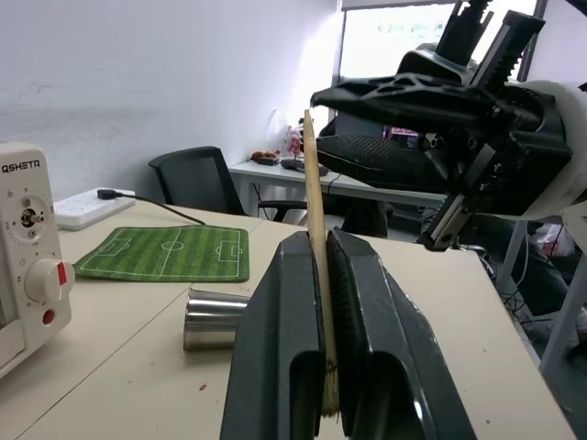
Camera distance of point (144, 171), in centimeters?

Point (144, 171) sits about 98.1 cm away.

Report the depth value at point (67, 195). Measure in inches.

The camera is 30.1 in from point (67, 195).

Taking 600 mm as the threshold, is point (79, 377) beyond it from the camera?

No.

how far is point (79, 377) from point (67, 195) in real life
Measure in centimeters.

Just about 57.1 cm.

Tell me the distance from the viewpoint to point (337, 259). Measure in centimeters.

Approximately 8.2 cm.

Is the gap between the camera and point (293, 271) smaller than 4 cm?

No.

